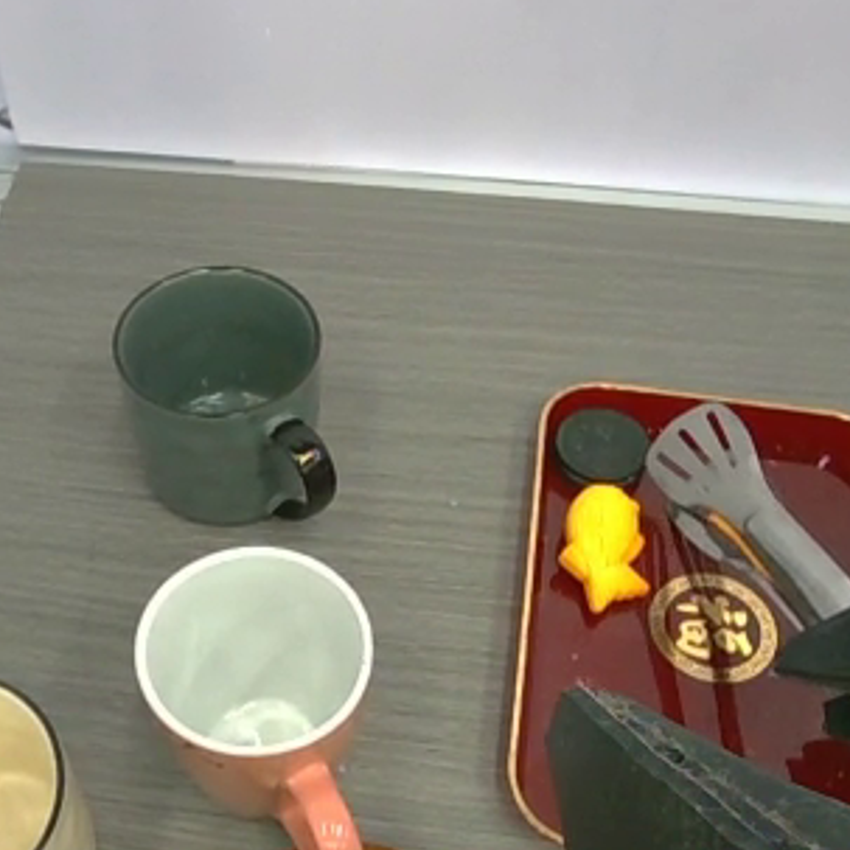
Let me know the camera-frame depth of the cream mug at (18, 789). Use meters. Close to 0.443 m.
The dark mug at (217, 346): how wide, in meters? About 0.080 m.
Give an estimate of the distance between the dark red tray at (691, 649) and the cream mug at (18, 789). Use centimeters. Roughly 29.4 cm in a straight line.
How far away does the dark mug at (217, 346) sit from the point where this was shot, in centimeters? It's 52.5 cm away.
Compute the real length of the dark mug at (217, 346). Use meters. Roughly 0.117 m.
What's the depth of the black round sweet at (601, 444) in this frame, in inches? Looks like 20.8 in.
